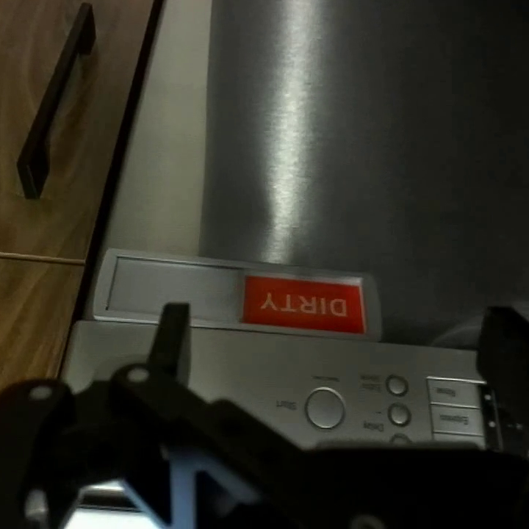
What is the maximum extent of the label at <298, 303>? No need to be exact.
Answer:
Roughly 7 centimetres at its longest.
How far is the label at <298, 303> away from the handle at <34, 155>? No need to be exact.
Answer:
It's about 21 centimetres.
